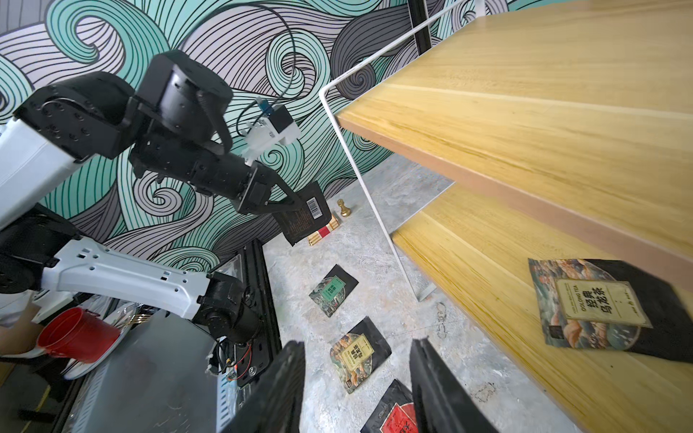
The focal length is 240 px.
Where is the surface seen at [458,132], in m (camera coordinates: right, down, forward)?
(0.058, -0.041, 0.132)

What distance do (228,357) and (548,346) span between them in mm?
538

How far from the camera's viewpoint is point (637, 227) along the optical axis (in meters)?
0.07

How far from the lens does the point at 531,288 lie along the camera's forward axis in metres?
0.22

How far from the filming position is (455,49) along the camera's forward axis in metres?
0.21

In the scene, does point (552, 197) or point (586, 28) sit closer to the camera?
point (552, 197)

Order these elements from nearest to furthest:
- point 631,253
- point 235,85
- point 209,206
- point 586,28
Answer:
point 631,253 < point 586,28 < point 235,85 < point 209,206

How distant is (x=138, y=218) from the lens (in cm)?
61.7

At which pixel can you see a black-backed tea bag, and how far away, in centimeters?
(303, 215), 40.3 centimeters

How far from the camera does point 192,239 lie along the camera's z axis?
2.283ft

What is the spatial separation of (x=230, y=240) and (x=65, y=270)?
423mm

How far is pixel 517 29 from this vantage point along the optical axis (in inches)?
7.25

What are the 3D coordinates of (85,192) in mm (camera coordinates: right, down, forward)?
(-607, -45, 550)

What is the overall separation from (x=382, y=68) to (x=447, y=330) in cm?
66.6

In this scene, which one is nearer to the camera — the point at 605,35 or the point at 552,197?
the point at 552,197

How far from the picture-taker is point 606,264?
0.21 metres

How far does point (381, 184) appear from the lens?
2.240 feet

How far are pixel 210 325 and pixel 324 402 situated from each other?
0.23 metres
